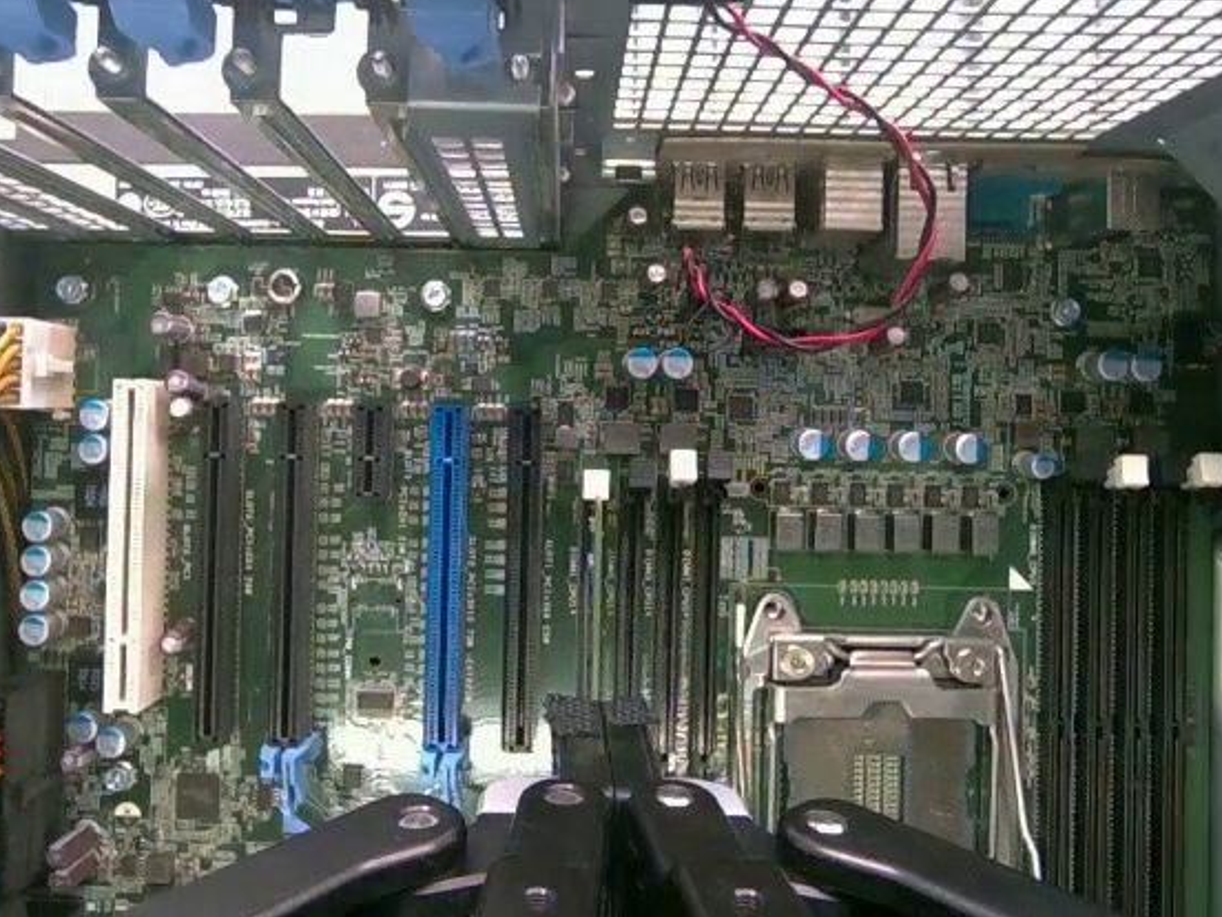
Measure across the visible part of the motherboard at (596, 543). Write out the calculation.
Actual span ~ 31.3 cm
Edge pixels: (57, 562), (1203, 522)
Span in the image = sqrt((1203 - 57)**2 + (562 - 522)**2) = 1147 px
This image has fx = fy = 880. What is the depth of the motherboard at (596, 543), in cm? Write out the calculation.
Distance from the camera = focal length * actual span / span in the image = 880 * 31.3 / 1147 = 24.0 cm
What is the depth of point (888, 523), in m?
0.234
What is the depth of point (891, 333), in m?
0.227
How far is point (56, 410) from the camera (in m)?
0.235
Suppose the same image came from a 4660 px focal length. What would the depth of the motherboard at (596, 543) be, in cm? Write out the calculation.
Distance from the camera = focal length * actual span / span in the image = 4660 * 31.3 / 1147 = 127.2 cm
